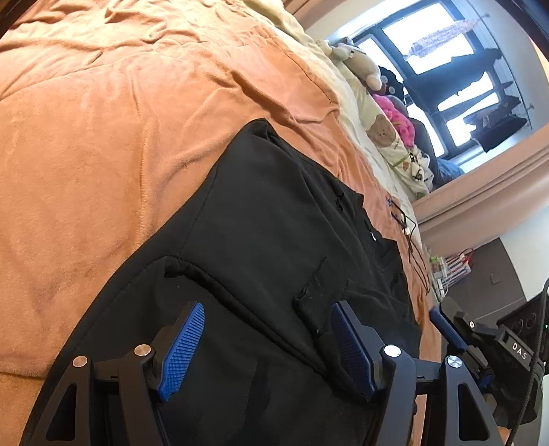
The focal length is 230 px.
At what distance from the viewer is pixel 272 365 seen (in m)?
0.161

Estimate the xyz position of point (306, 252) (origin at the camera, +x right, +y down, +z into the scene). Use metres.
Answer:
(0.038, 0.034, 0.266)

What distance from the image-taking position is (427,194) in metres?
1.337

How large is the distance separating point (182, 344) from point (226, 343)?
0.078 metres

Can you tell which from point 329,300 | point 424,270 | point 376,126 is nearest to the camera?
point 329,300

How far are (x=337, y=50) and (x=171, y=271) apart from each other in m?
1.406

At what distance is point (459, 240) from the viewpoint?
135.0cm

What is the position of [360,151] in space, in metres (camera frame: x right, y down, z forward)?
(0.285, -0.239, 0.705)

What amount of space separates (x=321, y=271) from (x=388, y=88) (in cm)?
190.3

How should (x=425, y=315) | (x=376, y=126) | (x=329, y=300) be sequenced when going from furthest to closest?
(x=376, y=126), (x=425, y=315), (x=329, y=300)

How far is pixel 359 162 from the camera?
0.579 meters

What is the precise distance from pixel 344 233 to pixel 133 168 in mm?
306

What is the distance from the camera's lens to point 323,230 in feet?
1.043

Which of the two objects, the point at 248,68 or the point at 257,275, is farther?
the point at 248,68

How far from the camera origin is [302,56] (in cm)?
59.4

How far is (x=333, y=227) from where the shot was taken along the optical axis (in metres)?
0.341

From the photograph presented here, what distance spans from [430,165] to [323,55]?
1146mm

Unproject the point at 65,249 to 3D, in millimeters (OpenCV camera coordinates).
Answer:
(-128, 13, 98)

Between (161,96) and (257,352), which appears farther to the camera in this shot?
(161,96)

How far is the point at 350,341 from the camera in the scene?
3.20 inches

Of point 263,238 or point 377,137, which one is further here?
point 377,137

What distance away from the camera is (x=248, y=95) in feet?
1.077

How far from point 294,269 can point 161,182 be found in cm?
15.3
